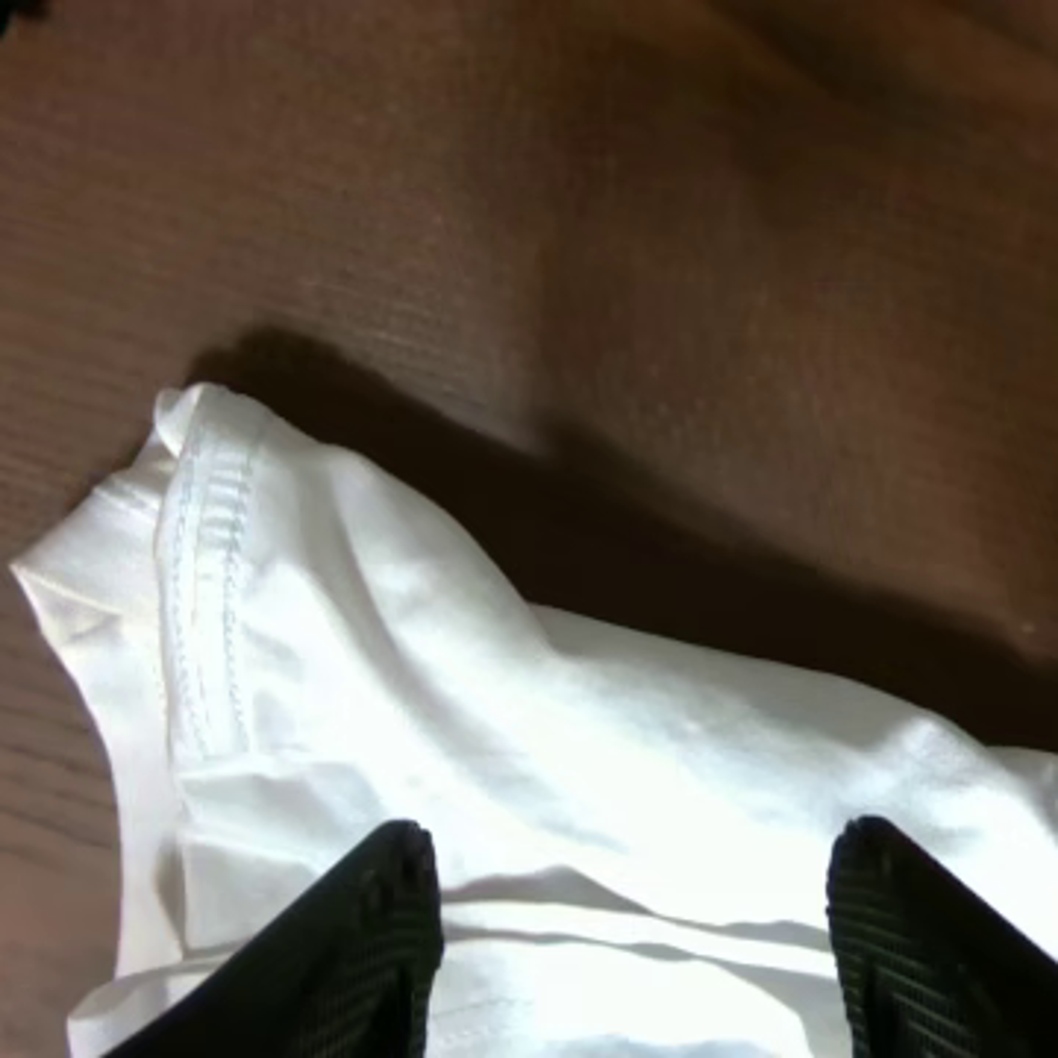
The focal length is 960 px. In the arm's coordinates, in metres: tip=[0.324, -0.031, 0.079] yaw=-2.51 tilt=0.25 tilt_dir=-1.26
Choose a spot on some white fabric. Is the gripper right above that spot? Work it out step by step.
White fabric: at (330, 686)
Where the gripper would land: (598, 624)
Gap right in the picture ≈ -0.047 m
Gap up in the picture ≈ -0.010 m
Picture right, in the arm's axes = (cos(yaw), sin(yaw)) = (cos(-2.51), sin(-2.51)) = (-0.807, -0.590)
Picture up, in the arm's axes = (-sin(yaw), cos(yaw)) = (0.590, -0.807)
Move = gap right * picture right + gap up * picture up = -0.047 * (-0.807, -0.590) + (-0.010) * (0.590, -0.807) = (0.032, 0.036) m
Target = tip + move = (0.324, -0.031) + (0.032, 0.036) = (0.356, 0.005) m
Length of the move = sqrt(0.032^2 + 0.036^2) = 0.048 m
Lined up (within 0.02 m)? 0.048 >= 0.02, so no
